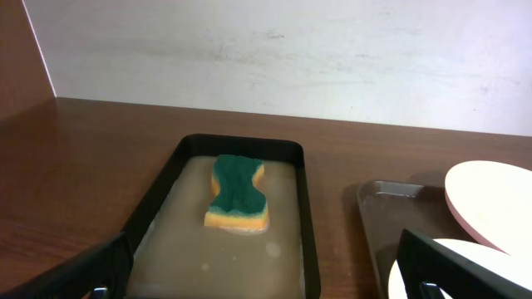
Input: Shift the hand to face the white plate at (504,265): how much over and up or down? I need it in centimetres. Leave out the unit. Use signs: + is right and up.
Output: 24.9, -15.8
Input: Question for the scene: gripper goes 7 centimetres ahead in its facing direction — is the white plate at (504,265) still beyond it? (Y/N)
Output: Y.
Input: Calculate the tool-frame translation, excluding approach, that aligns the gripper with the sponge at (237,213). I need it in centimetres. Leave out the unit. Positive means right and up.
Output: -3.3, -12.7
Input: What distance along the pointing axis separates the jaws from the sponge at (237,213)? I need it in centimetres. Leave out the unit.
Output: 17.4
